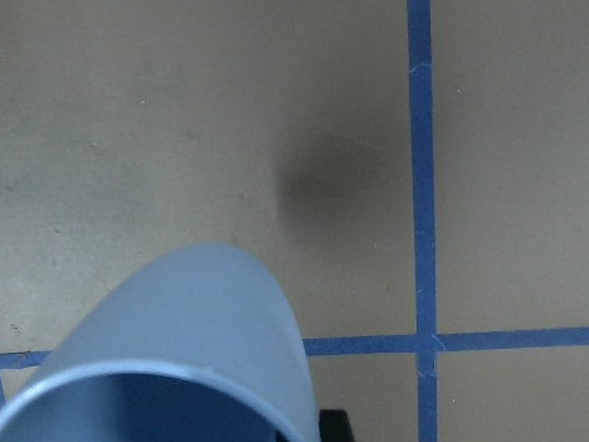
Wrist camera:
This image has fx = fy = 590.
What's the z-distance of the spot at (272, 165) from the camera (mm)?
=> 281 millimeters
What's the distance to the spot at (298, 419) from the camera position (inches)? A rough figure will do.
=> 5 inches
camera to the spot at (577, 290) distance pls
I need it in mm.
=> 291 millimeters
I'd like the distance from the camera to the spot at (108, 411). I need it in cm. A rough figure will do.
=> 17 centimeters
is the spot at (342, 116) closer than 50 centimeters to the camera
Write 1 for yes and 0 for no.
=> 1
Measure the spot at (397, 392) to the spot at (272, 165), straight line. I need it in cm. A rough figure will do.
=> 14 centimeters
